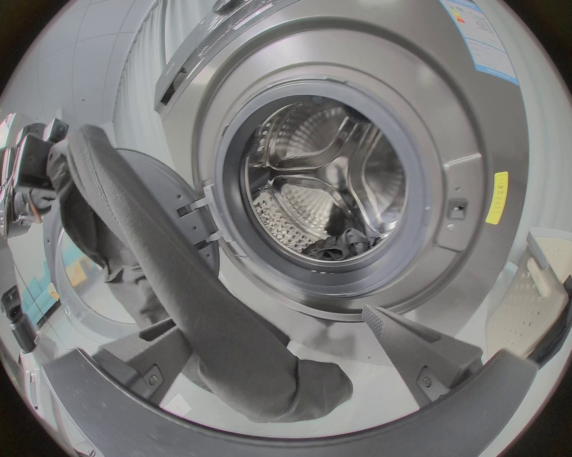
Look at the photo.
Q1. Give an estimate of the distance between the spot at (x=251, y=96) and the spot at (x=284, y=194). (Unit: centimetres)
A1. Around 41.8 cm, point to point.

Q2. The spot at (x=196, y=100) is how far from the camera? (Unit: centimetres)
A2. 18.5 cm.

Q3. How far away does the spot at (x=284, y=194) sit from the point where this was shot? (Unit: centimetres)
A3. About 56.8 cm from the camera.

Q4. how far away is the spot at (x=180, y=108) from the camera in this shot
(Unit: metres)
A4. About 0.209 m from the camera.

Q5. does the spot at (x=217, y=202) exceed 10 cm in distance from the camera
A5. Yep

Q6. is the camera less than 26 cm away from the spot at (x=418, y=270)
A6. Yep

